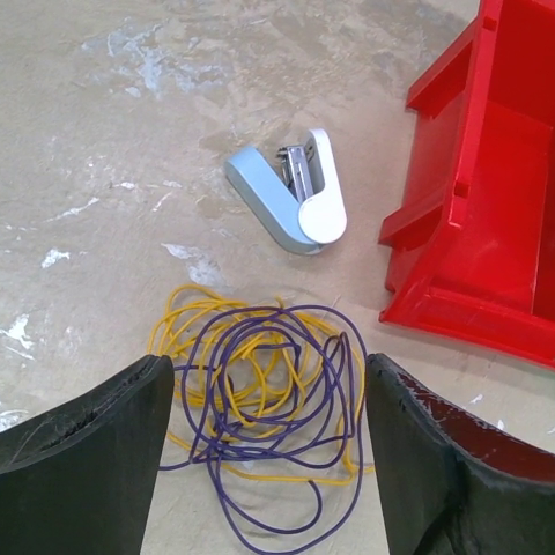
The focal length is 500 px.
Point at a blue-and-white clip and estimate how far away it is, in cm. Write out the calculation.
Pixel: (294, 199)
Edges: (251, 208), (339, 184)
Size in the image = √((339 − 251)² + (208 − 184)²) = 91 px
Physical size ≈ 4.8 cm
Distance = focal length × physical size / size in the image = 500 × 4.8 / 91 = 26.4 cm
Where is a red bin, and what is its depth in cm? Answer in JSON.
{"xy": [522, 234], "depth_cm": 31.7}
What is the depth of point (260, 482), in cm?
25.0
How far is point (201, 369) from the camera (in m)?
0.225
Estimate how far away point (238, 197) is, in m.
0.272
